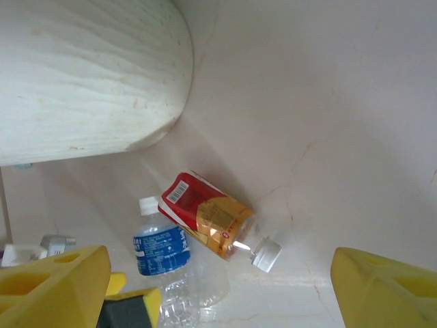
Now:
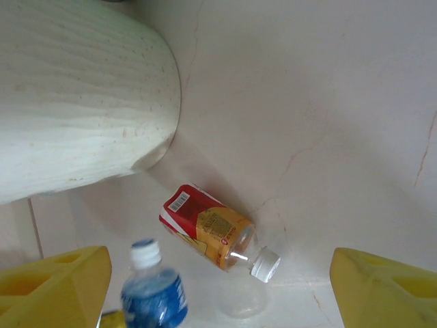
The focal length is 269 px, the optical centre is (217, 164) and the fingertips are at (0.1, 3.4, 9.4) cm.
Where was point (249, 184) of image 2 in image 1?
[255, 172]
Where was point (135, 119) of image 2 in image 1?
[147, 90]
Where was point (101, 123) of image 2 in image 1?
[114, 88]
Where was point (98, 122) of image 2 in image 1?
[112, 87]
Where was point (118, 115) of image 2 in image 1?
[132, 83]
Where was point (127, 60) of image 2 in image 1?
[147, 25]
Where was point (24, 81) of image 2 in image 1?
[42, 26]
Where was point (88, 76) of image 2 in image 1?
[108, 33]
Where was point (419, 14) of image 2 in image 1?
out of view
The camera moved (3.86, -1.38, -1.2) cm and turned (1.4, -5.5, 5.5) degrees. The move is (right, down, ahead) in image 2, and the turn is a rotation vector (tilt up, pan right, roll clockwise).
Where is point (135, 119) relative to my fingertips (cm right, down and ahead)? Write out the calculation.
Same point in image 1: (147, 90)
Lens distortion: small
Without the rotation = (147, 90) rotated by (-1.4, 5.5, -5.5) degrees = (168, 104)
Shift in x = 168 - 135 = 33 px
Pixels from centre = 168 - 217 = -49 px
Depth = (focal length × move right - pixels from centre × move ahead) / shift = (269 × 3.86 - (-49) × (-1.2)) / 33 = (1038.34 - 58.8) / 33 = 979.54 / 33 = 29.7 cm
Right of the camera = (x - centre x) × depth / focal length = (135 - 217) × 29.7 / 269 = -9.1 cm
Down from the camera = (y - centre y) × depth / focal length = (119 - 164) × 29.7 / 269 = -5.0 cm
From the fingertips = (right, down, depth) - fingertips = (-9.1, -5.0, 29.7) - (0.1, 3.4, 9.4) = (-9.2, -8.4, 20.3) cm
Between the fingers? no
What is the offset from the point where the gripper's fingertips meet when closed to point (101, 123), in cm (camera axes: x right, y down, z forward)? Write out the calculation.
Same point in image 1: (114, 88)
Lens distortion: small
Without the rotation = (114, 88) rotated by (-1.4, 5.5, -5.5) degrees = (137, 106)
Shift in x = 137 - 101 = 36 px
Pixels from centre = 137 - 217 = -80 px
Depth = (focal length × move right - pixels from centre × move ahead) / shift = (269 × 3.86 - (-80) × (-1.2)) / 36 = (1038.34 - 96) / 36 = 942.34 / 36 = 26.2 cm
Right of the camera = (x - centre x) × depth / focal length = (101 - 217) × 26.2 / 269 = -11.3 cm
Down from the camera = (y - centre y) × depth / focal length = (123 - 164) × 26.2 / 269 = -4.0 cm
From the fingertips = (right, down, depth) - fingertips = (-11.3, -4.0, 26.2) - (0.1, 3.4, 9.4) = (-11.4, -7.4, 16.8) cm
Between the fingers? no
